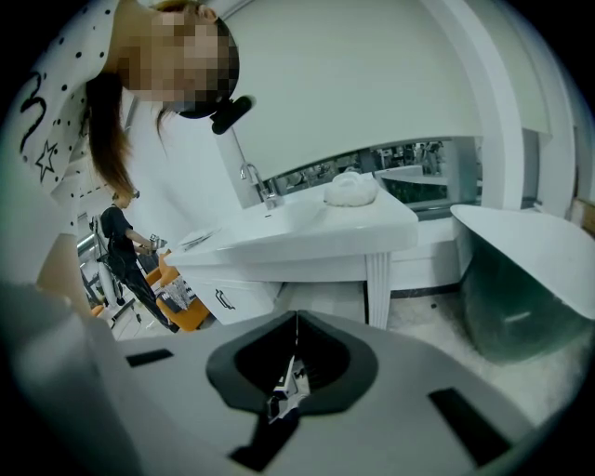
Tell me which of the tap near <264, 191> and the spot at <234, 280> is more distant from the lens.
tap near <264, 191>
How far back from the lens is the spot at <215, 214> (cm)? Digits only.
96.0
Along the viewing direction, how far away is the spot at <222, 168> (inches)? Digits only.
29.8
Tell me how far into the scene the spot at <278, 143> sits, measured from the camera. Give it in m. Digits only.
0.756
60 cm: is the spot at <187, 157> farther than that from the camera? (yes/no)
yes
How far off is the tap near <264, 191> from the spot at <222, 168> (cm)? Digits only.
36.6
